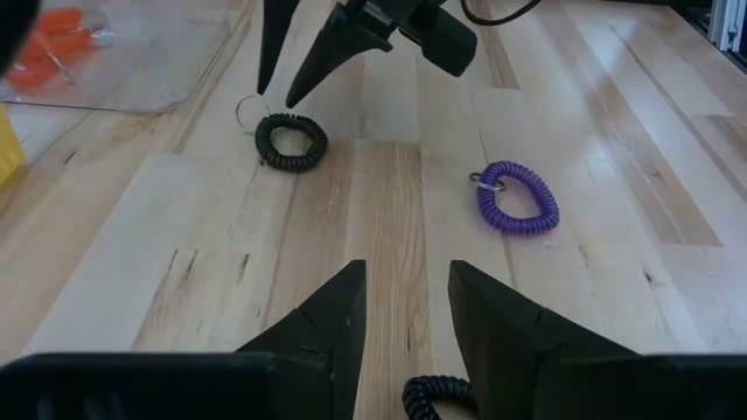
Let me know the depth of the purple spring keychain @ x=535, y=225. Answer in cm. Answer: Roughly 21.2 centimeters.
how wide the black coil @ x=299, y=163 is in cm? Answer: Roughly 4.6 centimeters.
How much distance lies between the black coil @ x=299, y=163 and the purple spring keychain @ x=535, y=225, point to point in cm? Answer: Roughly 14.3 centimeters.
Depth reading at the black coil @ x=299, y=163 in cm? Answer: Roughly 23.3 centimeters.
